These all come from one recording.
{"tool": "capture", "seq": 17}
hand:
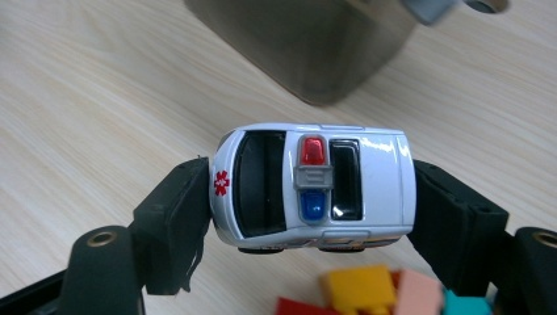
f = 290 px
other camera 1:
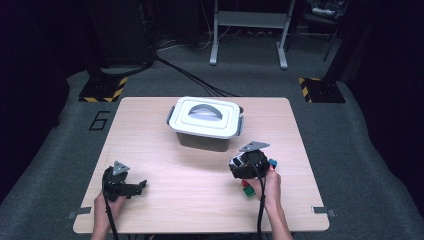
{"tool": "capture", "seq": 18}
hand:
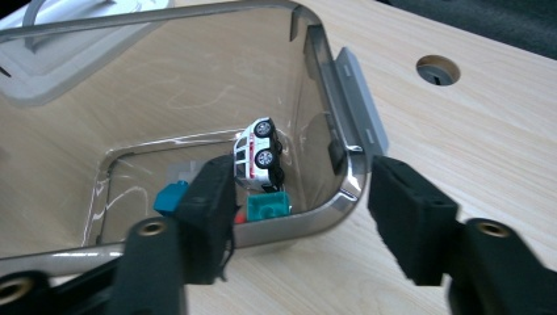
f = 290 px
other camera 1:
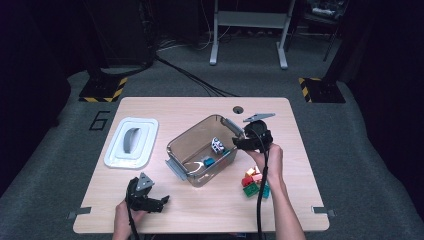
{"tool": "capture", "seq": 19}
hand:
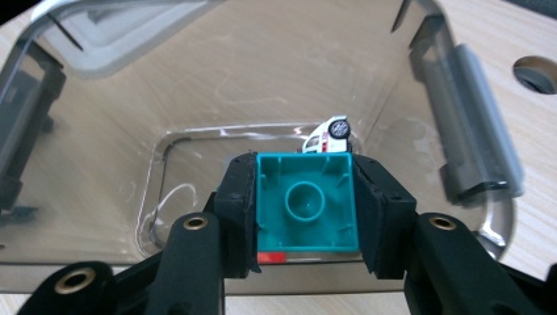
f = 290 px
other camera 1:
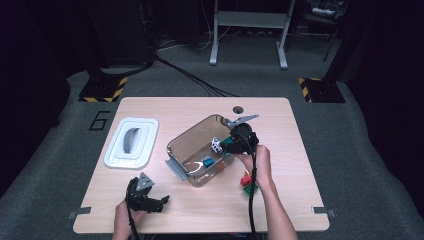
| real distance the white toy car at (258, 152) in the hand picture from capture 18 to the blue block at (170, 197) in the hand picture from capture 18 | 8.0 centimeters. |
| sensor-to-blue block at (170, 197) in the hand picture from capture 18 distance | 23.2 centimeters. |
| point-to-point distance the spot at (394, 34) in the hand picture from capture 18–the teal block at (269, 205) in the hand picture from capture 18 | 28.6 centimeters. |
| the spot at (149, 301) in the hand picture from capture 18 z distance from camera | 5.0 centimeters. |
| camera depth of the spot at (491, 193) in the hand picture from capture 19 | 10.6 centimeters. |
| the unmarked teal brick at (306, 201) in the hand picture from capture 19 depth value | 9.5 centimeters. |
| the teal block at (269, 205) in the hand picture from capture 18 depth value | 23.0 centimeters. |
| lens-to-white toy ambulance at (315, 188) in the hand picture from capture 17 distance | 6.3 centimeters. |
